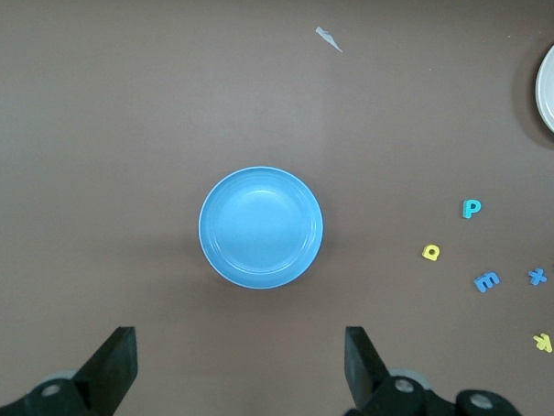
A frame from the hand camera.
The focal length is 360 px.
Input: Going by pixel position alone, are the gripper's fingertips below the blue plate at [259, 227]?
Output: Yes.
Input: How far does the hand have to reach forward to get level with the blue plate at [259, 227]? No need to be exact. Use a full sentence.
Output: Along the gripper's pointing direction, the blue plate lies ahead of the fingertips by 417 millimetres.
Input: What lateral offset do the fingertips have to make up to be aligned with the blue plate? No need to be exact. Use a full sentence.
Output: Seen from the wrist camera, the blue plate is offset from the fingertips by 3 millimetres right.
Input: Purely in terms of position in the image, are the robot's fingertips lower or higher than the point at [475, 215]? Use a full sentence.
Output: In the image, the robot's fingertips appear lower than the point at [475, 215].
